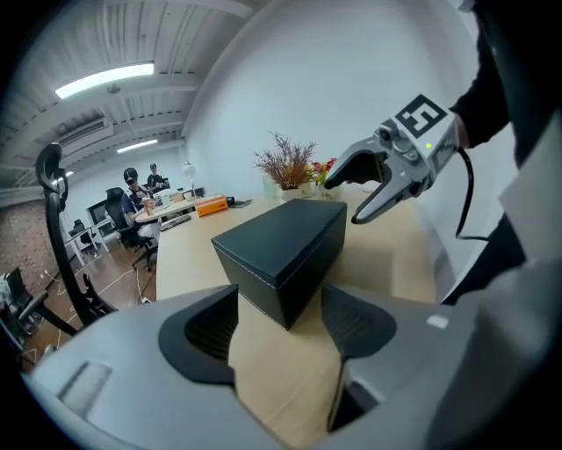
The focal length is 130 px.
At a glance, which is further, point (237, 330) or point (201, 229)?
point (201, 229)

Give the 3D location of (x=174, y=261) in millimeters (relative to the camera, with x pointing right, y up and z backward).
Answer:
(-288, -107, -297)

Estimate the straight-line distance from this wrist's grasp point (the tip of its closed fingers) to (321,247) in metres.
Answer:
0.078

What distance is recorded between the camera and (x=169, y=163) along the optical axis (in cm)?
367.4

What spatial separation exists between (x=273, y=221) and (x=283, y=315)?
0.430ft

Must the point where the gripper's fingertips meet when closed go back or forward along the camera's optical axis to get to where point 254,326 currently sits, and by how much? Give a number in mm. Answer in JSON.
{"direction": "forward", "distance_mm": 40}

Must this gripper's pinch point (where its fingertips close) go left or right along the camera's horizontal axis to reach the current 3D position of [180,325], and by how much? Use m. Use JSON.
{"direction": "left", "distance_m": 0.048}

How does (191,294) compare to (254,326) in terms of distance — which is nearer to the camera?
(191,294)

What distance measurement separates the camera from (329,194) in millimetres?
555

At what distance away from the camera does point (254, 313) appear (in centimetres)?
16.9

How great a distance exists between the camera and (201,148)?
8.690 feet

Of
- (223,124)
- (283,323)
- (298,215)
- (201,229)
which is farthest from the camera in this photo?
(223,124)

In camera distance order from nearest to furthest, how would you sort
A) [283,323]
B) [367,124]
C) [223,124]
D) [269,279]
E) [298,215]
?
1. [269,279]
2. [283,323]
3. [298,215]
4. [367,124]
5. [223,124]

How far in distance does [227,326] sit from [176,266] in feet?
1.027

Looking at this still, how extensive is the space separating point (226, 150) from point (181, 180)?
364.7 cm

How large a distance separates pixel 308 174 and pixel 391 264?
1.372ft

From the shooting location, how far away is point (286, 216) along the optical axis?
21.9 cm

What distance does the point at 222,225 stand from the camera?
0.479 meters

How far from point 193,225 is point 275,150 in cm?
111.0

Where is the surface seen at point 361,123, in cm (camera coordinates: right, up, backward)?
(52.7, 64.4, -66.0)

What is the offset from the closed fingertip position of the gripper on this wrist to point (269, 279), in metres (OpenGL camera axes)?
(-0.018, 0.002, -0.004)

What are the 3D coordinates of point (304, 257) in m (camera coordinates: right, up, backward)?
(0.026, -0.038, -0.138)

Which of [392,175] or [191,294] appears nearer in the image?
[191,294]

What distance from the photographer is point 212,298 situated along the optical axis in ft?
0.215

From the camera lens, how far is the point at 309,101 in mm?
813

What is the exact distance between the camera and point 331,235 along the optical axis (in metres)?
0.191

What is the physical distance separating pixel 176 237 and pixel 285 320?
19.65 inches
